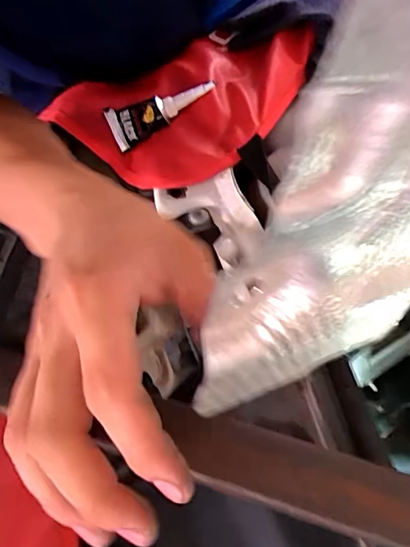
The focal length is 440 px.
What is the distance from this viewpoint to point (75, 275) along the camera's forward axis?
166mm

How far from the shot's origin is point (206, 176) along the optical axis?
0.389m

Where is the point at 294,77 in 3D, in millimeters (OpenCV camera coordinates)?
(86, -190, 422)

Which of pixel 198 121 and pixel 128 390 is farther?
pixel 198 121

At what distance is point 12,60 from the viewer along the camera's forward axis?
461 mm

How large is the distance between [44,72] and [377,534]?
47.6cm

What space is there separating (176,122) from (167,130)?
12mm

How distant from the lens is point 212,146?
0.400 meters

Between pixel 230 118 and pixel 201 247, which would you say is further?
pixel 230 118

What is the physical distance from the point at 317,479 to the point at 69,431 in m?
0.110

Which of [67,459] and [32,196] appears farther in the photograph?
[32,196]

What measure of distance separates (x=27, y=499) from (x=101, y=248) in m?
0.160

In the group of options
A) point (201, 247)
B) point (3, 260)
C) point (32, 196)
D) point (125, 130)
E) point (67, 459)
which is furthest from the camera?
point (125, 130)

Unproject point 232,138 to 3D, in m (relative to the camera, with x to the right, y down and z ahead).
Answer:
(0.025, -0.124, 0.399)

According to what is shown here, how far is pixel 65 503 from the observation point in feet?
0.481

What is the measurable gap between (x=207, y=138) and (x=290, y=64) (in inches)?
4.40

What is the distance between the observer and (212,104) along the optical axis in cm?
42.9

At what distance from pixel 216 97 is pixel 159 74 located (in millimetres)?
68

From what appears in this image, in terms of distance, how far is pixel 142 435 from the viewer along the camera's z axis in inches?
5.49

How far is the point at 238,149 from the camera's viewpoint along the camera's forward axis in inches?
15.32

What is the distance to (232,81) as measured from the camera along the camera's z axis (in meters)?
0.442

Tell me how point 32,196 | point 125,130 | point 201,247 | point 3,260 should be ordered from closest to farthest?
1. point 201,247
2. point 32,196
3. point 3,260
4. point 125,130

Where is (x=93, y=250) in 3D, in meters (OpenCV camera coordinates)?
(-0.046, -0.009, 0.179)
